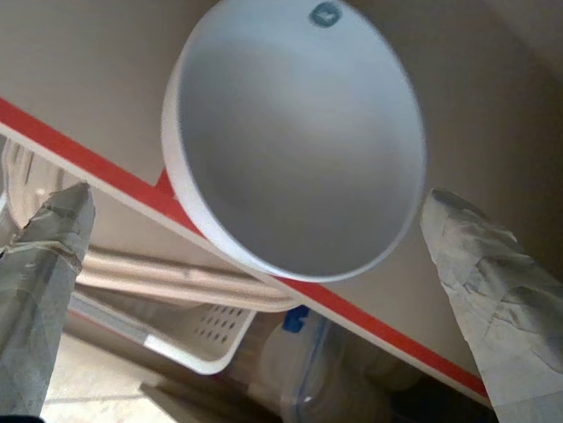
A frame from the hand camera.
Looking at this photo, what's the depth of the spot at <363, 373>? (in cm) Looks like 52.3 centimetres.
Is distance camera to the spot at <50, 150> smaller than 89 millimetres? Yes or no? no
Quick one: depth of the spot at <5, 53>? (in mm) The spot at <5, 53> sits about 170 millimetres away.
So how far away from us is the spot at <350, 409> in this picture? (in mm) Its depth is about 504 millimetres.
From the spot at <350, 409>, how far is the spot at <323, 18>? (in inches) It comes to 17.2 inches.
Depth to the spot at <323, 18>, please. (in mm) Estimated at 194 millimetres.
